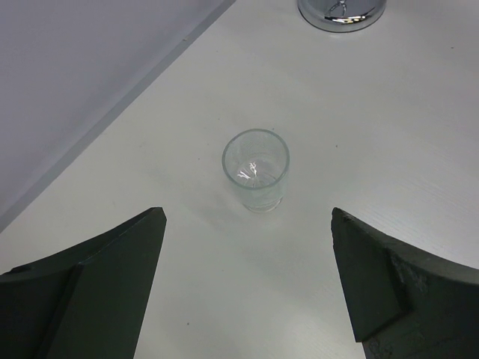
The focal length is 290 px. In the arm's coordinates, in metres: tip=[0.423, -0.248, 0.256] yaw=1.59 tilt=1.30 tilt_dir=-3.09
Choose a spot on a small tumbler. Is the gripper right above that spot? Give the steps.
Small tumbler: pixel (257, 155)
Going straight down, the gripper lands at: (272, 272)
Offset right in the picture ≈ -0.009 m
Offset up in the picture ≈ 0.120 m
Picture right, in the arm's axes = (cos(yaw), sin(yaw)) = (cos(1.59), sin(1.59)) = (-0.019, 1.000)
Picture up, in the arm's axes = (-sin(yaw), cos(yaw)) = (-1.000, -0.019)
Move = offset right × picture right + offset up × picture up = -0.009 × (-0.019, 1.000) + 0.120 × (-1.000, -0.019) = (-0.120, -0.011) m
New position = tip + move = (0.423, -0.248) + (-0.120, -0.011) = (0.303, -0.259) m
Distance to move = √((-0.120)² + (-0.011)²) = 0.121 m
Lined up (within 0.02 m)? 0.121 ≥ 0.02, so no
